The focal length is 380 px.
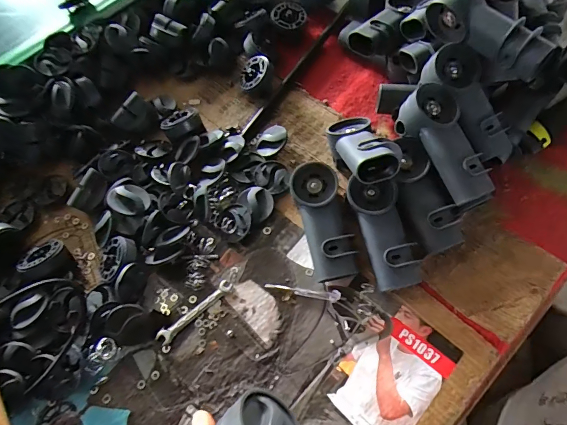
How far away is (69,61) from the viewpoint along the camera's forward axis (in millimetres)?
661

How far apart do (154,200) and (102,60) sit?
301mm

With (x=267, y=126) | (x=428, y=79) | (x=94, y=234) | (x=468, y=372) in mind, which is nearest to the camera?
(x=468, y=372)

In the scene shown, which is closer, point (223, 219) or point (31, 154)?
point (223, 219)

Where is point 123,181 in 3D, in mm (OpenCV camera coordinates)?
(-243, -47, 585)

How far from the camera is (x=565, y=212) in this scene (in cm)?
53.0

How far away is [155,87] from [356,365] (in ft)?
1.859

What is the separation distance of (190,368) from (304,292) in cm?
17.8

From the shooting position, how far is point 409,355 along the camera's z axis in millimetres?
476

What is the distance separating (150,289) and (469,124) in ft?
1.621

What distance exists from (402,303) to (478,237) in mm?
140

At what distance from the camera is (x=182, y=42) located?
0.709 metres

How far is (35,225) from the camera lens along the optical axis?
621 mm

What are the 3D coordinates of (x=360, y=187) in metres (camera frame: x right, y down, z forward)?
(0.103, -0.033, 0.516)

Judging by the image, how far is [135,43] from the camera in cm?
69.6

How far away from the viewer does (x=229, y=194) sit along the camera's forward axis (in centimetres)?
58.7

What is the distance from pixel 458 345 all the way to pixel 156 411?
0.382 m

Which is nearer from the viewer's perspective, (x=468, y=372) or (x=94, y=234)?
(x=468, y=372)

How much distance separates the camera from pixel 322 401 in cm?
46.8

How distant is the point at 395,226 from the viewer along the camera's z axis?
1.666 feet

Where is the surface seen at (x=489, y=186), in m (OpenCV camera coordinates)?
(0.261, -0.033, 0.488)

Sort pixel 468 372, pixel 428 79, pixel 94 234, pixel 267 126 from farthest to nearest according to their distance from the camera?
pixel 267 126 > pixel 94 234 > pixel 428 79 > pixel 468 372

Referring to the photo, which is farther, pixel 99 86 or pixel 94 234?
pixel 99 86
